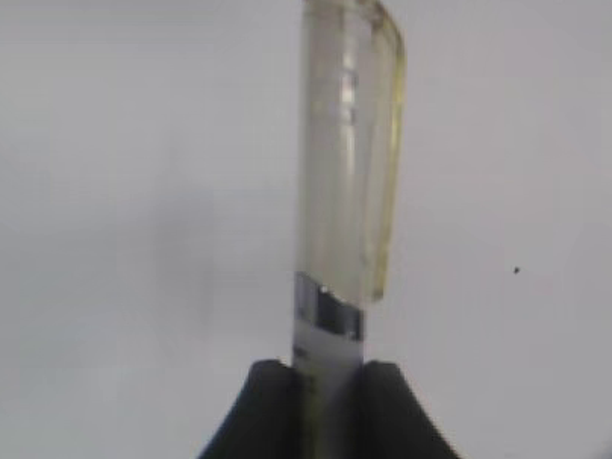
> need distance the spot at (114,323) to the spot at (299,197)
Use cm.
I'd say 6.3 cm.
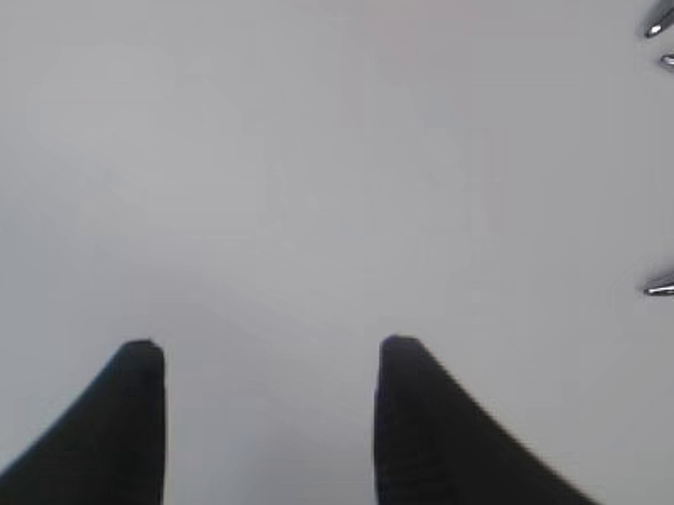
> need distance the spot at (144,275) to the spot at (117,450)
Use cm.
I'd say 27.9 cm.
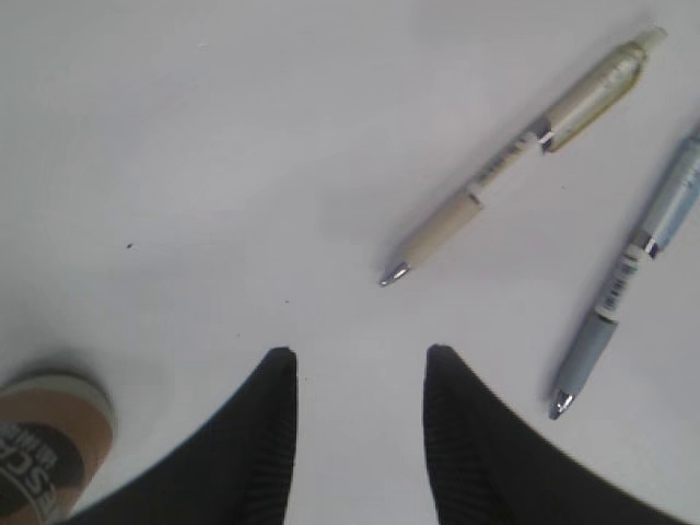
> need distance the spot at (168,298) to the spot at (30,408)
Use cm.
I'd say 6.8 cm.
